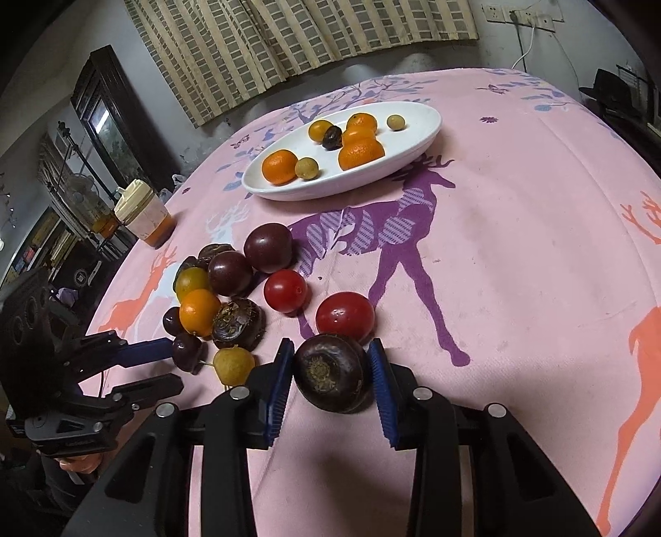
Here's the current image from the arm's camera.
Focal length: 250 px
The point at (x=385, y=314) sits 15 cm from the camera.
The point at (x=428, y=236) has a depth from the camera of 17 cm.
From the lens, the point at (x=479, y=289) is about 13 cm away.
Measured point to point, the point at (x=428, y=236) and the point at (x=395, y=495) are 16 cm apart.
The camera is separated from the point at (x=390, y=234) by 18 cm.
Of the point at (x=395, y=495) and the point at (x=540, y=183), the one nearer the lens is the point at (x=395, y=495).
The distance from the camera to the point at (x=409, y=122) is 28 cm.
